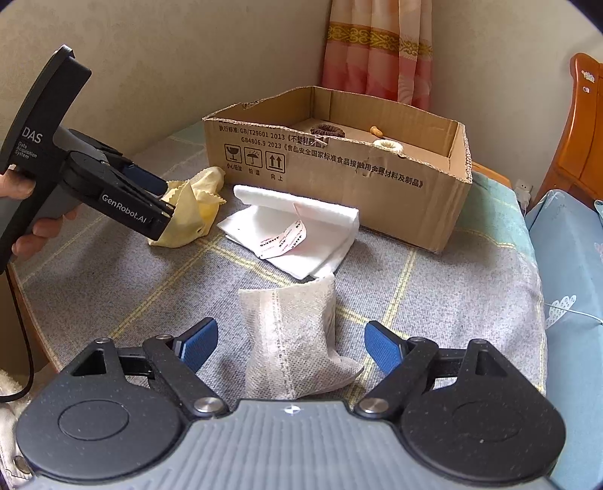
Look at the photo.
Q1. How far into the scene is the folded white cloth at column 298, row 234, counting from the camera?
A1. Looking through the camera, the folded white cloth at column 298, row 234 is about 211mm away.

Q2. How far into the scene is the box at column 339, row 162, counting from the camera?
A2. Looking through the camera, the box at column 339, row 162 is about 212mm away.

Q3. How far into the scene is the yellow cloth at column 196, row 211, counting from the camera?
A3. Looking through the camera, the yellow cloth at column 196, row 211 is about 213mm away.

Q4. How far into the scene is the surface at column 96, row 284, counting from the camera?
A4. Looking through the camera, the surface at column 96, row 284 is about 195mm away.

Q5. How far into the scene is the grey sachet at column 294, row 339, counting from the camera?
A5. Looking through the camera, the grey sachet at column 294, row 339 is about 142mm away.

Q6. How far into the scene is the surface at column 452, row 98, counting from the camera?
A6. Looking through the camera, the surface at column 452, row 98 is about 885mm away.

